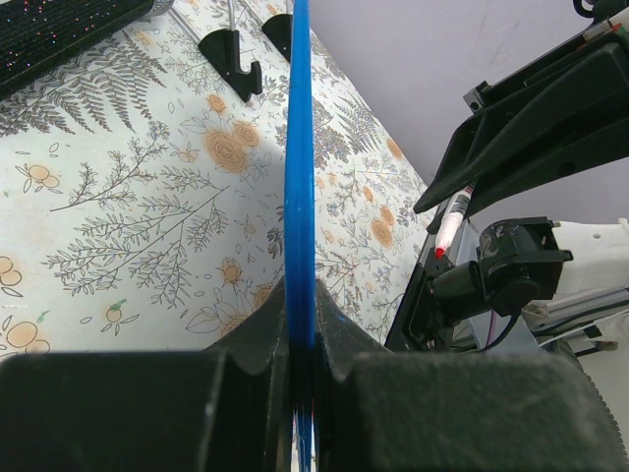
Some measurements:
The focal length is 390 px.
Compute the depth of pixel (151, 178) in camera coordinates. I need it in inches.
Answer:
10.8 inches, roughly.
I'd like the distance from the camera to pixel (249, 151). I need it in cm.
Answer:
That's 36.4 centimeters.
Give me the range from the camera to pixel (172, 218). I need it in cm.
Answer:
It's about 27.0 centimeters away.
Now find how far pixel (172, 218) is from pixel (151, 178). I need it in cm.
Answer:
Somewhere around 3.3 centimeters.
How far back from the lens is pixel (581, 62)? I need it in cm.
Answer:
Depth: 18.9 centimeters.
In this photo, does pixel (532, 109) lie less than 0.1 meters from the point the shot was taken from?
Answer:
no
